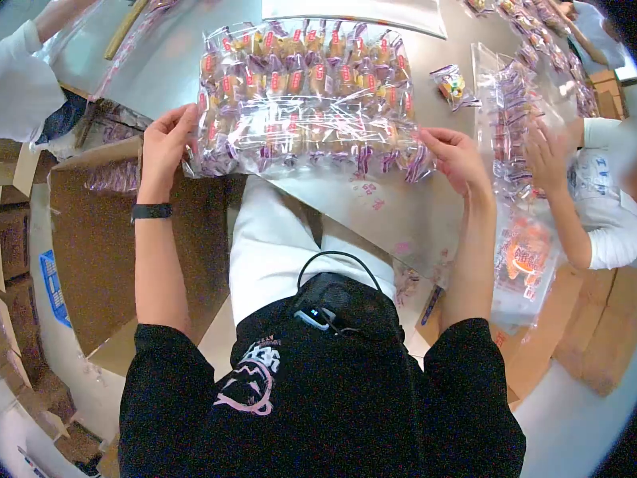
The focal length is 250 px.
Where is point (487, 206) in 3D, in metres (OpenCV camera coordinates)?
(0.236, -0.044, 0.279)

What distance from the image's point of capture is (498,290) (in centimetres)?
44.9

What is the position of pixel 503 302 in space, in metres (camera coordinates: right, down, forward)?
(0.460, 0.155, 0.462)

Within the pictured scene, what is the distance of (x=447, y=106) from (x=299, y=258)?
425mm

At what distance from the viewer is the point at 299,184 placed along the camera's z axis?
384 mm

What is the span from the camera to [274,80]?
0.283 meters

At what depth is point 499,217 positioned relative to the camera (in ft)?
1.371

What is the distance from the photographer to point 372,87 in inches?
11.75

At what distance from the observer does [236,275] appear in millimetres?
477

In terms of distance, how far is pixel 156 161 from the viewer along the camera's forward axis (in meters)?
0.259

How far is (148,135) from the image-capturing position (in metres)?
0.255

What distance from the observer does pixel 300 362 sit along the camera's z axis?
0.328 m

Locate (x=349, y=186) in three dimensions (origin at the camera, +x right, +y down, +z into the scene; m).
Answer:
(0.051, -0.085, 0.388)
